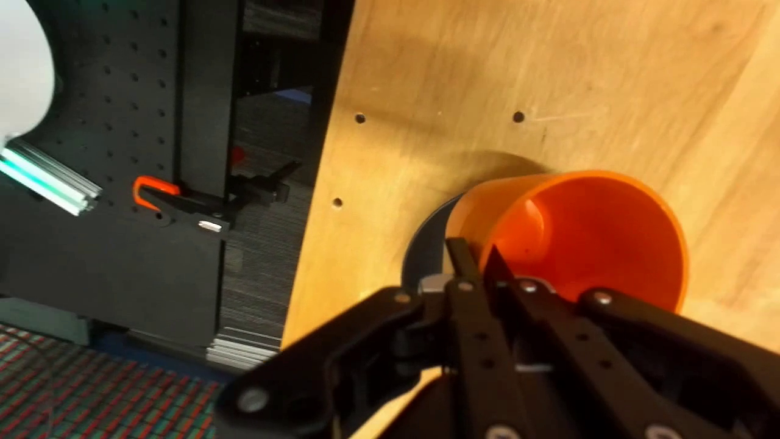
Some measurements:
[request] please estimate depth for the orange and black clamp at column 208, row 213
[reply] It's roughly 42.4 cm from the lens.
